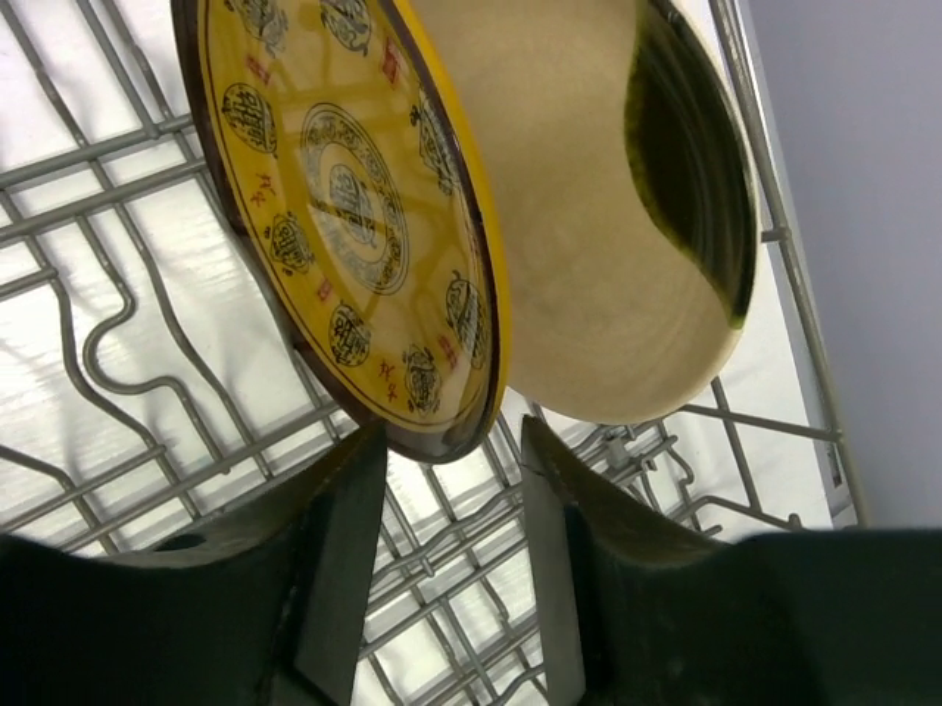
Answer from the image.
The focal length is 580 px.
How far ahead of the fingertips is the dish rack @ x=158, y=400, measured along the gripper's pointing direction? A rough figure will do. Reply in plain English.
Projected onto the approach axis, the distance from the fingertips to the dish rack @ x=158, y=400 comes to 4 centimetres.
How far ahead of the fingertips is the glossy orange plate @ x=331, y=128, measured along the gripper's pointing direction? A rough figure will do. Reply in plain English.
Projected onto the approach axis, the distance from the fingertips to the glossy orange plate @ x=331, y=128 comes to 6 centimetres.
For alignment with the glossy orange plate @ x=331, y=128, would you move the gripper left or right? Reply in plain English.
Relative to my fingers, the glossy orange plate @ x=331, y=128 is on my left.
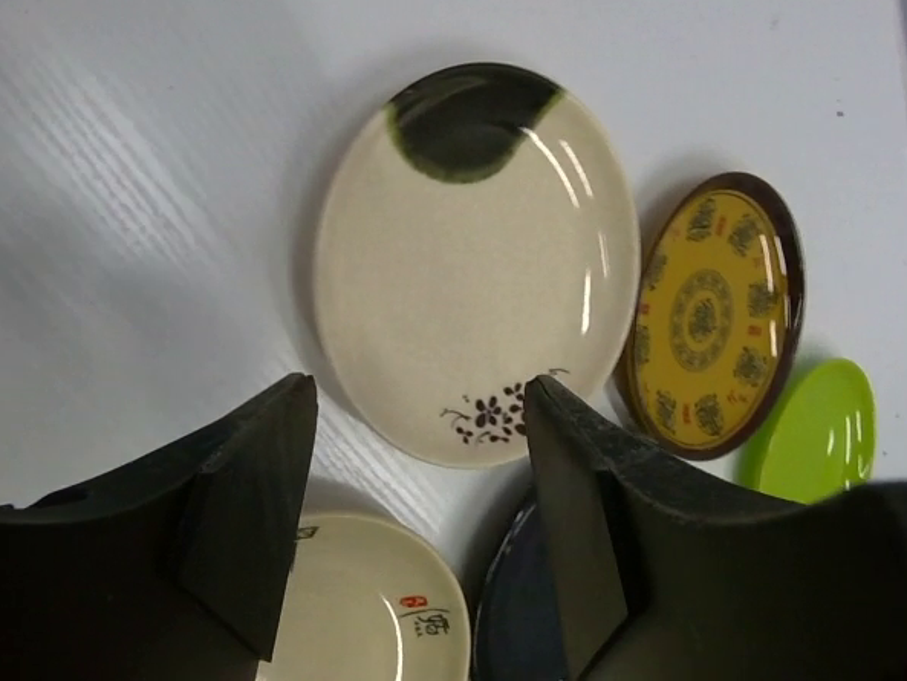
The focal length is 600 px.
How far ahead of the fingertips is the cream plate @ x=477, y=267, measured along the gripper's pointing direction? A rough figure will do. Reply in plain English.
Projected onto the approach axis, the distance from the fingertips to the cream plate @ x=477, y=267 comes to 9 centimetres.
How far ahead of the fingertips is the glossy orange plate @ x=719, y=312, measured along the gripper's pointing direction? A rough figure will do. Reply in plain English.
Projected onto the approach axis, the distance from the fingertips to the glossy orange plate @ x=719, y=312 comes to 13 centimetres.
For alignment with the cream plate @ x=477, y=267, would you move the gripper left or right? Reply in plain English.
Relative to my fingers, the cream plate @ x=477, y=267 is on my right.
